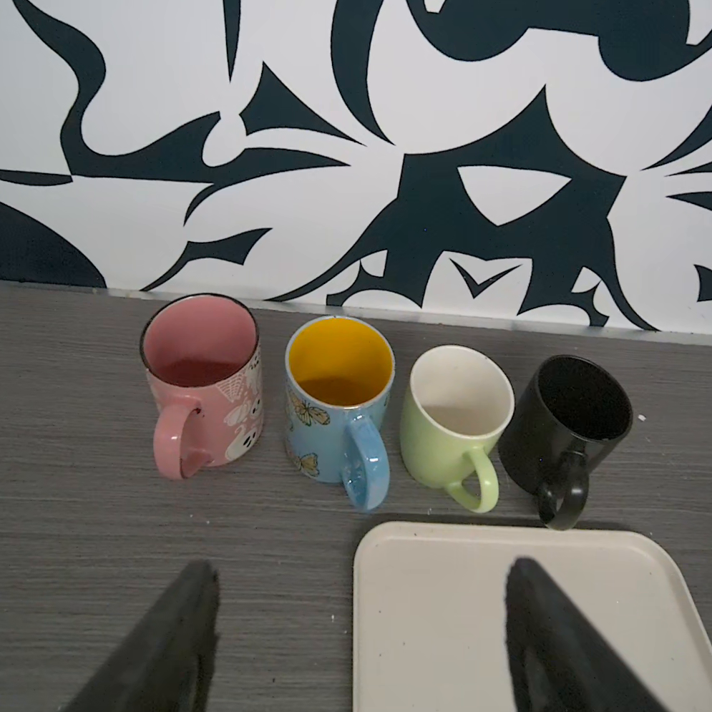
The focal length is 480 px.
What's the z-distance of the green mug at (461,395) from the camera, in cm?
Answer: 42.8 cm.
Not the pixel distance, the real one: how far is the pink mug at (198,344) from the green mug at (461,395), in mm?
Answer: 232 mm.
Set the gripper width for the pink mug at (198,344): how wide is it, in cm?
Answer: 7.7 cm.
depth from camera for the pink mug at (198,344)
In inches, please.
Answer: 16.0 in.
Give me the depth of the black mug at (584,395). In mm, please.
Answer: 434 mm.
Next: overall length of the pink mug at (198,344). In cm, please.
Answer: 13.4 cm.
